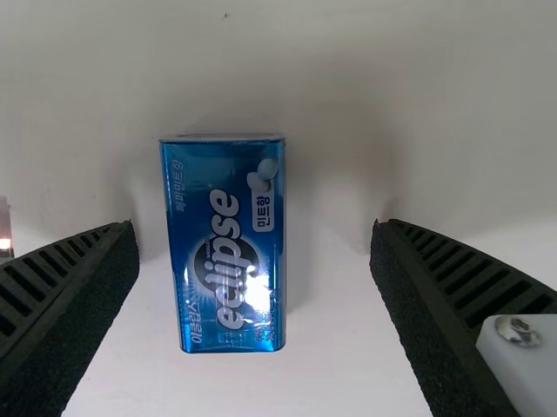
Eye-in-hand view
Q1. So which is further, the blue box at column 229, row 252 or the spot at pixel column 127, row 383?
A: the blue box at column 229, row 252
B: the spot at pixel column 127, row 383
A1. B

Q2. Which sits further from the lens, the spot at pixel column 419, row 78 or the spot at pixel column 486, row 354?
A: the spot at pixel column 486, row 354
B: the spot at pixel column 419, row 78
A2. B

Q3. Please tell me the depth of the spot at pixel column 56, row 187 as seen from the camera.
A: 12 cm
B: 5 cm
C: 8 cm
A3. A

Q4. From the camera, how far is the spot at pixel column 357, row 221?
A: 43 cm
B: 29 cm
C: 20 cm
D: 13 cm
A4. D

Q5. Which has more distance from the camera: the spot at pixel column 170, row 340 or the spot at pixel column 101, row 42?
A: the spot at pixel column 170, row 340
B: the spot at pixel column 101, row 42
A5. A

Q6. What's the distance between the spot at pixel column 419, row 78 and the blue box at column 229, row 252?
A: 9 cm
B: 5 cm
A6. A

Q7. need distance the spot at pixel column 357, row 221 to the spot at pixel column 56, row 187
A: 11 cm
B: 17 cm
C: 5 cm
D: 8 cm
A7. A

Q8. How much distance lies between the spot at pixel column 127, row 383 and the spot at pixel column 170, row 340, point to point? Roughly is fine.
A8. 3 cm

